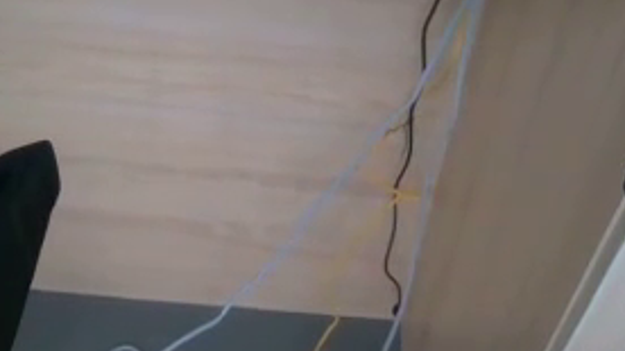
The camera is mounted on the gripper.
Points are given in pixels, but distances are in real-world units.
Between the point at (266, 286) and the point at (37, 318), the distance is 0.390m.
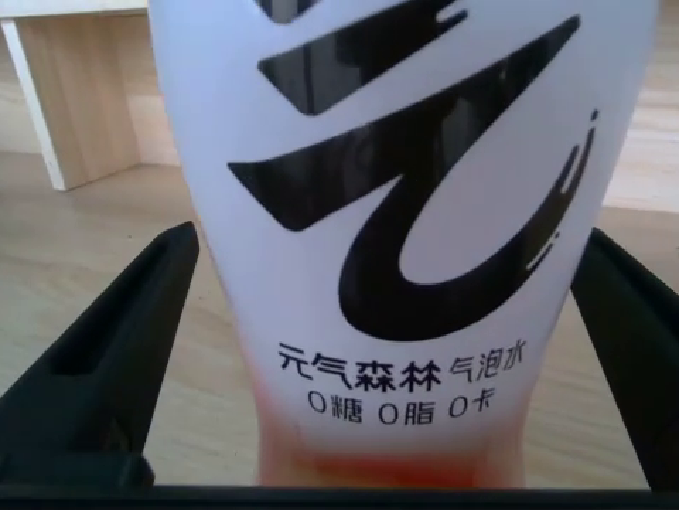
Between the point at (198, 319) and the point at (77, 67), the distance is 0.362m.
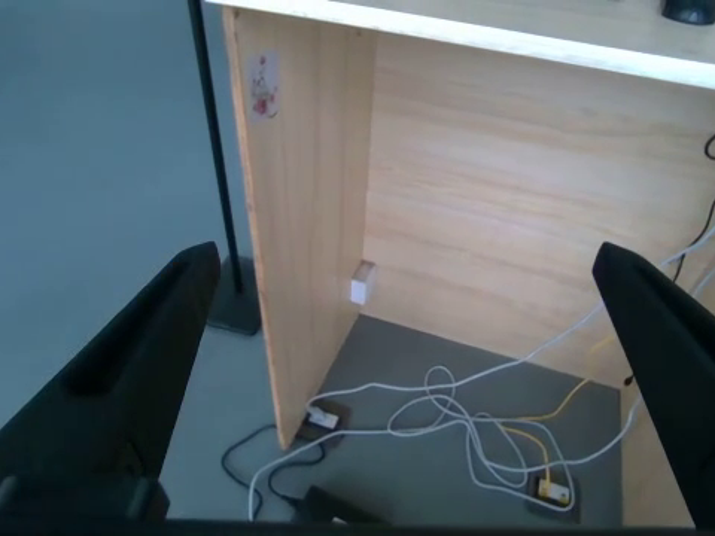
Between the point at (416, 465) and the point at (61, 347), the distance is 0.964m.
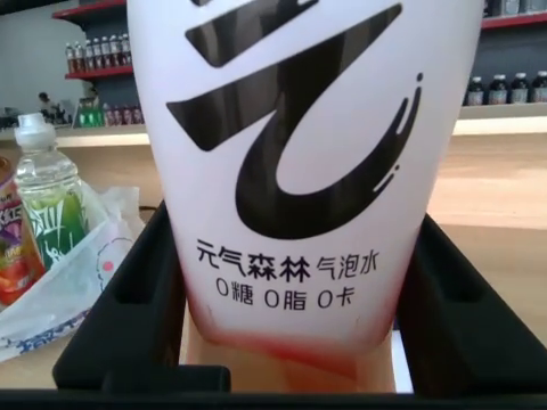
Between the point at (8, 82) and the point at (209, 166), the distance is 4.765m.
